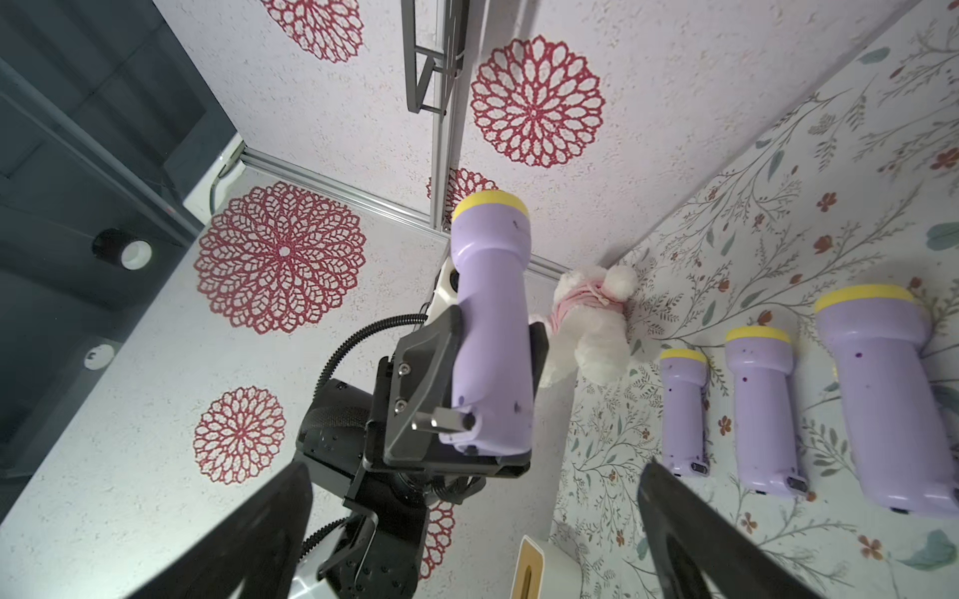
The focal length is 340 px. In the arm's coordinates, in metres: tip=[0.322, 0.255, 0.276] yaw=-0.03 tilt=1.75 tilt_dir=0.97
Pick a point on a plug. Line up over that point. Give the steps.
Plug: pixel (443, 420)
Spot straight below the gripper: right of the image
Error right in the image ≈ 0.004 m
Error up in the image ≈ 0.035 m
Image right, in the arm's axes = (cos(yaw), sin(yaw)) = (cos(-0.03), sin(-0.03)) = (1.000, -0.030)
Image up, in the arm's axes = (-sin(yaw), cos(yaw)) = (0.030, 1.000)
Move = error right × image right + error up × image up = 0.004 × (1.000, -0.030) + 0.035 × (0.030, 1.000) = (0.005, 0.035) m
Goal = tip + move = (0.322, 0.255) + (0.005, 0.035) = (0.327, 0.290) m
Distance to move = √(0.005² + 0.035²) = 0.035 m
Lined up before moving (within 0.02 m)? 0.035 ≥ 0.02, so no
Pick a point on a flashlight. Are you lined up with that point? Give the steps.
Flashlight: pixel (490, 331)
Spot straight below the gripper: right of the image
Error right in the image ≈ 0.042 m, ignoring height (the point only appears left of the landing spot because of the viewpoint)
Error up in the image ≈ 0.046 m
Image right, in the arm's axes = (cos(yaw), sin(yaw)) = (cos(-0.03), sin(-0.03)) = (1.000, -0.030)
Image up, in the arm's axes = (-sin(yaw), cos(yaw)) = (0.030, 1.000)
Move = error right × image right + error up × image up = 0.042 × (1.000, -0.030) + 0.046 × (0.030, 1.000) = (0.043, 0.045) m
Goal = tip + move = (0.322, 0.255) + (0.043, 0.045) = (0.365, 0.300) m
Distance to move = √(0.043² + 0.045²) = 0.062 m
Lined up (within 0.02 m)? 0.062 ≥ 0.02, so no
